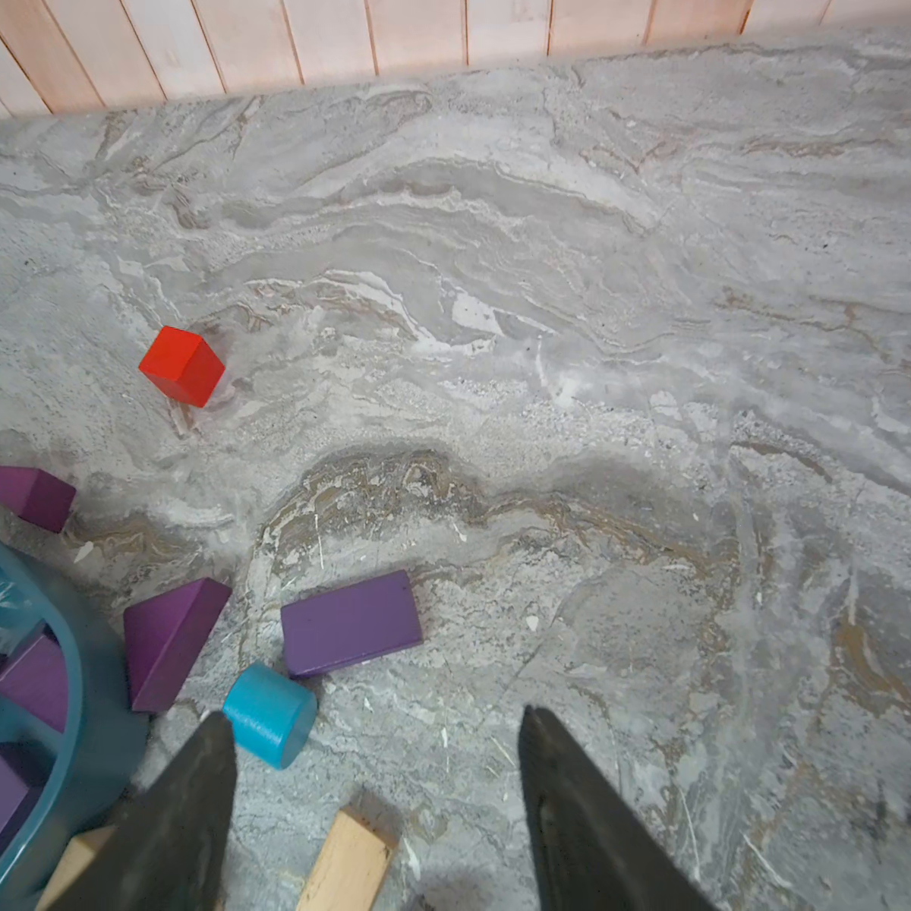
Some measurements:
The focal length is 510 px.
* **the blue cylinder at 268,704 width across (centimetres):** 3.7
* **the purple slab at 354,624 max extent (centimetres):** 6.1
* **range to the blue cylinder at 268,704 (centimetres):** 20.6
